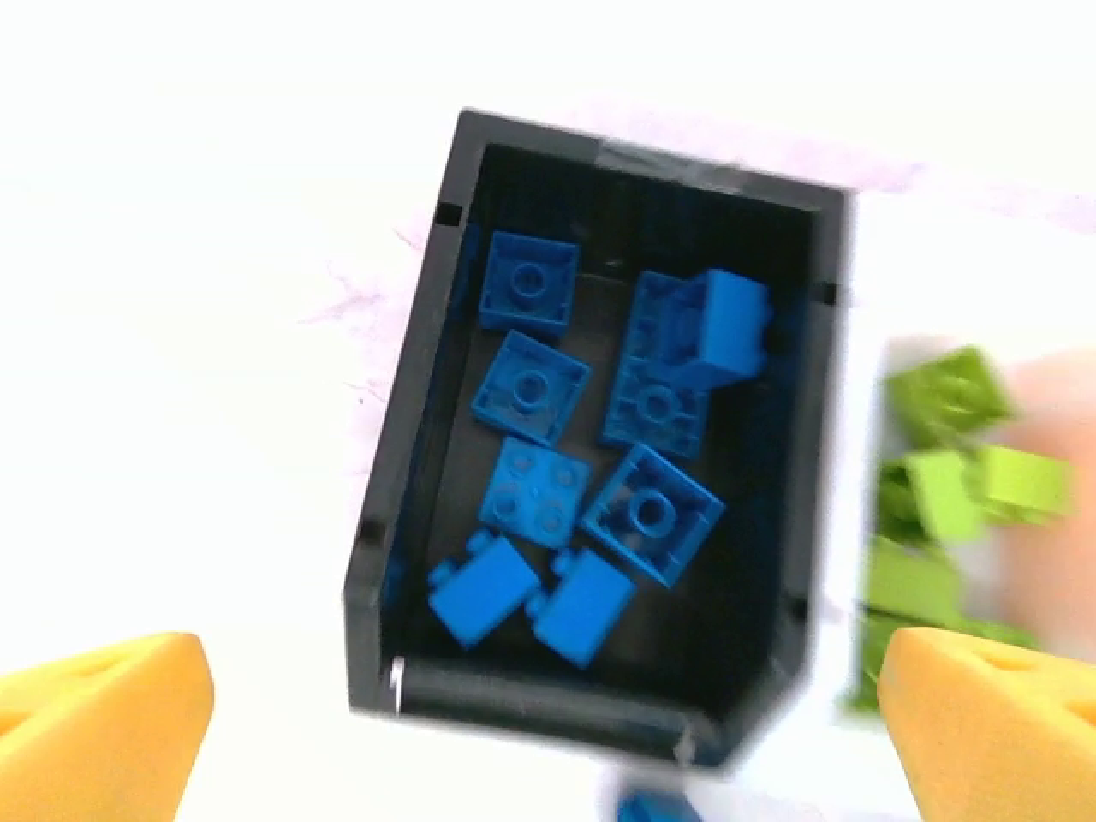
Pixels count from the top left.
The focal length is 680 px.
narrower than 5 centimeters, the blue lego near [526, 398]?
yes
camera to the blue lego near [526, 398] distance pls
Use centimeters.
Estimated at 24.2 centimeters.
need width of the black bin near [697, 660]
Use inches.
I'd estimate 4.6 inches.
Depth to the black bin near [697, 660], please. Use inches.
About 8.9 inches.
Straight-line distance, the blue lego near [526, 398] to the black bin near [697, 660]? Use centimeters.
Straight line: 10.7 centimeters.
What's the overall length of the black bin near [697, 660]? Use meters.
0.177 meters end to end.
